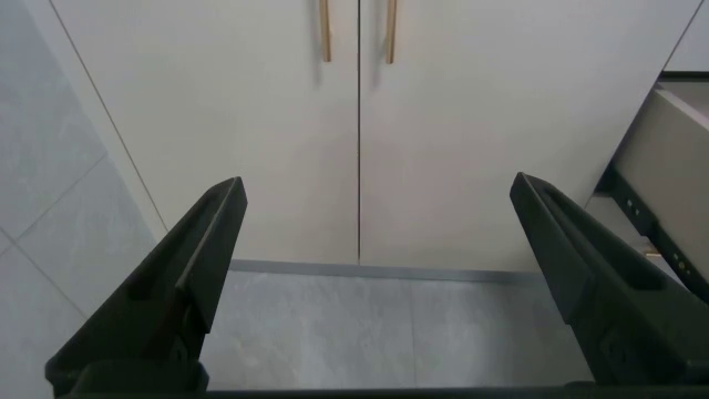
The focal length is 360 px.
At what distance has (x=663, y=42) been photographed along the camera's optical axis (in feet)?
1.391

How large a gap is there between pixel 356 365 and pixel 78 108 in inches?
26.05

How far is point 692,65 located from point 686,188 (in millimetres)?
157

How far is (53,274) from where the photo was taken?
52.2 cm

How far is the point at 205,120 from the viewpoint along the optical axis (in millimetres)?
548

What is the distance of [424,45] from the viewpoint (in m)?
0.448

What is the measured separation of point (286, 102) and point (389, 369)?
21.29 inches

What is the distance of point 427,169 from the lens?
0.579 m

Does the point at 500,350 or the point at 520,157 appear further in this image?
the point at 500,350

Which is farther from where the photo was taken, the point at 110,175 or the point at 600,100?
the point at 110,175

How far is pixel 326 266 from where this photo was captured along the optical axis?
0.859 meters

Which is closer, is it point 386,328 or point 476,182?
point 476,182

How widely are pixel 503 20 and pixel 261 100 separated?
1.092 ft

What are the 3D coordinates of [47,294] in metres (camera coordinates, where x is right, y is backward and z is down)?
(-0.440, -0.511, 0.129)

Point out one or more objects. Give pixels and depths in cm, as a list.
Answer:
- white cabinet doors [358,132]: 54.3 cm

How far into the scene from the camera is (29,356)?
48.6 cm

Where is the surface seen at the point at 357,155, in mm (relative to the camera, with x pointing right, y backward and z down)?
(10, -571, -79)

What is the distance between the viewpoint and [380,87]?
490mm
